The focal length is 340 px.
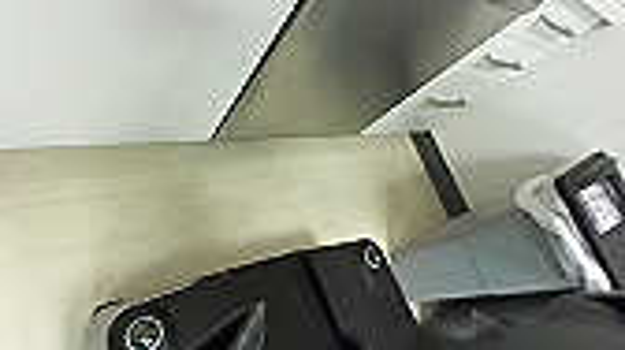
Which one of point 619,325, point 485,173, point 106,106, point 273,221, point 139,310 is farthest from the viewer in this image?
point 485,173

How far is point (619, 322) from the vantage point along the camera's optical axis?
152mm

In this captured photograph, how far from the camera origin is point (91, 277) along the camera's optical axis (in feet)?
2.54

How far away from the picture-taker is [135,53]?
603 millimetres

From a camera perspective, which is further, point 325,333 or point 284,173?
point 284,173

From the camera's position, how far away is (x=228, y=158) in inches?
42.96

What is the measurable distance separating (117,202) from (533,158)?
1.43m

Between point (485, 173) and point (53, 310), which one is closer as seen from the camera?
point (53, 310)

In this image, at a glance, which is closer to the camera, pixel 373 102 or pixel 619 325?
pixel 619 325

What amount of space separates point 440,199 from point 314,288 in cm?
107.3

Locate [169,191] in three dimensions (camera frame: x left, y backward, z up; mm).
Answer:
(401, -946, -45)

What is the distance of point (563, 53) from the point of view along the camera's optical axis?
1.18 metres

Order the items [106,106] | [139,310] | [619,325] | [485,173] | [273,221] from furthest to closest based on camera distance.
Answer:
1. [485,173]
2. [273,221]
3. [106,106]
4. [139,310]
5. [619,325]

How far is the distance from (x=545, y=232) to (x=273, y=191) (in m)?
0.78

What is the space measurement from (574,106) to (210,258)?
4.306 feet

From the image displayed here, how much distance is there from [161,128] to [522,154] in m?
1.29

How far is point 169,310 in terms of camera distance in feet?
1.89

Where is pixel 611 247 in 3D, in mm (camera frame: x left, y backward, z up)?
(-675, -758, -162)

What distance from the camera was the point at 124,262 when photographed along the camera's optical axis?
82.0 centimetres

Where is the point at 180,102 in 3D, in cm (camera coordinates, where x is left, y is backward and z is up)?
(29.8, -76.3, 16.6)

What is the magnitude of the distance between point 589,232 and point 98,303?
3.662ft

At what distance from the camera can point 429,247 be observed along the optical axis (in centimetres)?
116.8

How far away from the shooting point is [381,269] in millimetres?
871
